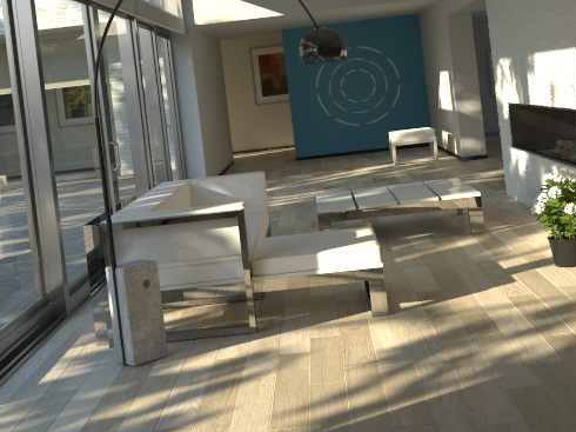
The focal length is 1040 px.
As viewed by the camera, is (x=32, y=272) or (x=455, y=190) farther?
(x=455, y=190)

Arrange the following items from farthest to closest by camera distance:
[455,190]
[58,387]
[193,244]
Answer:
[455,190] → [193,244] → [58,387]

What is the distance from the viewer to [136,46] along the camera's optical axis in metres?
9.91

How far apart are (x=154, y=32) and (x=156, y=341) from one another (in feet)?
23.6

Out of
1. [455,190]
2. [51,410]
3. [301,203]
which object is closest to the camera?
[51,410]

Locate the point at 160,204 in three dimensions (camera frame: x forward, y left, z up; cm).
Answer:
(614, 75, 7)

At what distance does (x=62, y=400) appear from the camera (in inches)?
182

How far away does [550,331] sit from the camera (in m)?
4.87

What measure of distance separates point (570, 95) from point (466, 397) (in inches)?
138

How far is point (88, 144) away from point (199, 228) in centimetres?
241

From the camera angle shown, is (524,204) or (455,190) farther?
(524,204)

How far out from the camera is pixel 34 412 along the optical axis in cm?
450

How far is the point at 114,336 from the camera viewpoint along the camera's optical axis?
16.9ft

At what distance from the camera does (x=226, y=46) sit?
2096 cm

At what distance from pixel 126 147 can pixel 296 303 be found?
3.49 metres

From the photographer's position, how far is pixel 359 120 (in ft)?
56.6

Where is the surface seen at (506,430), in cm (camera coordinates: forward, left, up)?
(366, -74, -72)

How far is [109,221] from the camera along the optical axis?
5022mm

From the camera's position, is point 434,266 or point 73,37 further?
point 73,37

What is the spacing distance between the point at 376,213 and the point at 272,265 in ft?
7.94

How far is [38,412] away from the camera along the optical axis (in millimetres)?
4500

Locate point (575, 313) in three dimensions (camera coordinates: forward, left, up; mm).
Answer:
(5139, -1390, -466)

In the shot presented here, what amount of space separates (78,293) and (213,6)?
772 centimetres
